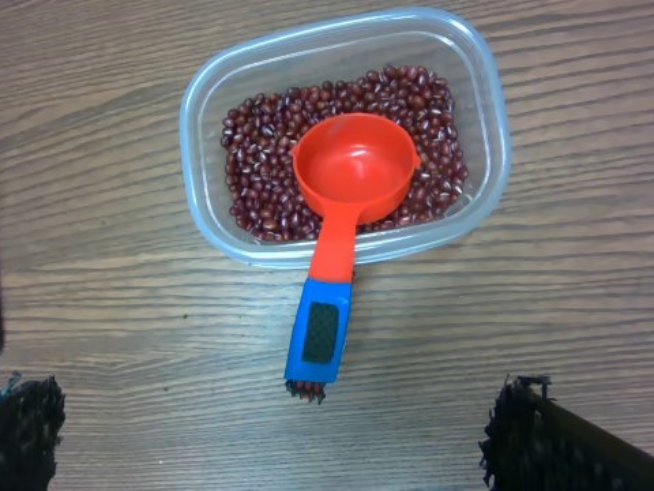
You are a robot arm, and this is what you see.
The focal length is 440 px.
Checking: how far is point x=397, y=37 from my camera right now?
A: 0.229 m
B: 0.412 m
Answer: A
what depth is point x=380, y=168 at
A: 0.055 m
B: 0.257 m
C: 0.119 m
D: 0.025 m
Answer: B
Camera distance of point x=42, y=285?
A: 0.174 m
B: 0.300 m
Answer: B
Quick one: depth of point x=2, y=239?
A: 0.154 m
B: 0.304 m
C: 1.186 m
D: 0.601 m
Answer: B
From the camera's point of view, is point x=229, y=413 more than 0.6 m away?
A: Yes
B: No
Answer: B
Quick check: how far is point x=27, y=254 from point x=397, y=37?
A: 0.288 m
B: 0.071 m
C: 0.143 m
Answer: A
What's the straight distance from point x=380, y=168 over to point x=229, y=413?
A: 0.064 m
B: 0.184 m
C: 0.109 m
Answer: B
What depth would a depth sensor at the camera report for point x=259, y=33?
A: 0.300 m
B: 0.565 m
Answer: A
